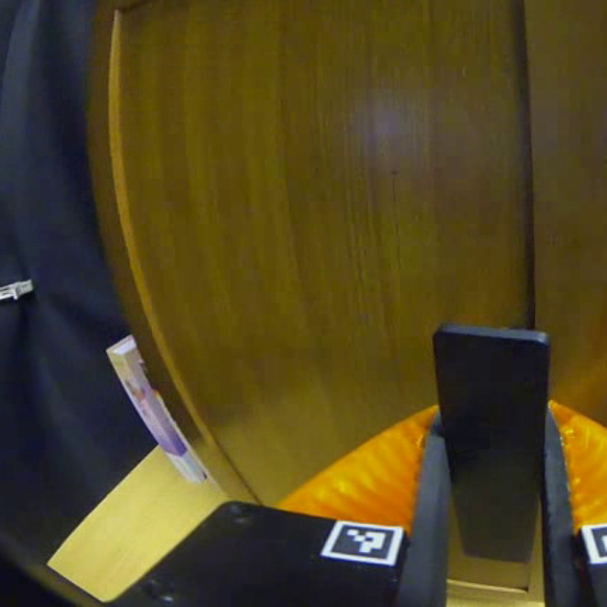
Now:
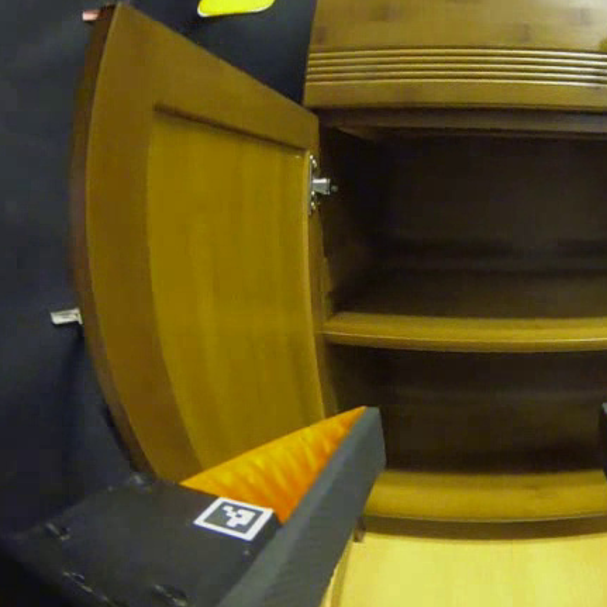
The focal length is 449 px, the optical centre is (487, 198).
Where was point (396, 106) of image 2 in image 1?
out of view
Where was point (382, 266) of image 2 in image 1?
hidden
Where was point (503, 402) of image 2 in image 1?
hidden
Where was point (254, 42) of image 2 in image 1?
out of view
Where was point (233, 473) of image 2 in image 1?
on the gripper
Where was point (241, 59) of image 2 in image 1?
out of view
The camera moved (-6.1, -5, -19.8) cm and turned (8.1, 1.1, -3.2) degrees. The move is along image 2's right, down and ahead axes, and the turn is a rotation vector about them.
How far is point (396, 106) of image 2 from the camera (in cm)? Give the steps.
Match in image 1: out of view, so can't triangulate
Depth by eye ~ 37.8 cm
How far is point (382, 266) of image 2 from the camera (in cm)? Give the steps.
Match in image 1: hidden, so can't triangulate
Depth by eye ~ 70.4 cm
